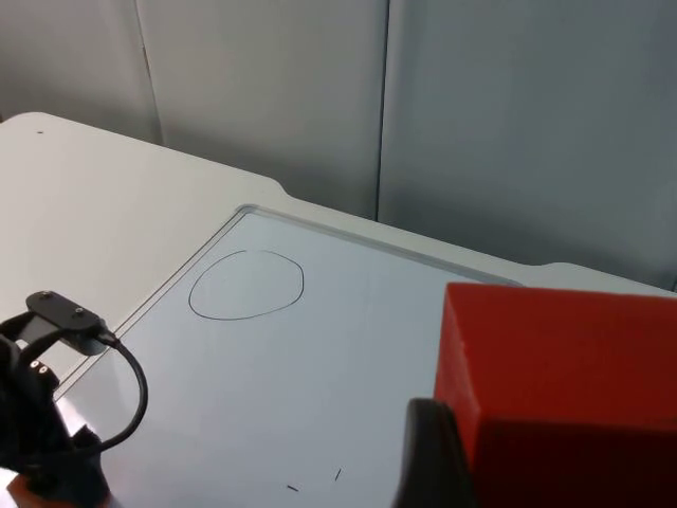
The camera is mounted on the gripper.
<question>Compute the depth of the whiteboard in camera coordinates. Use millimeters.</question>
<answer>Somewhere near 663 millimetres.</answer>
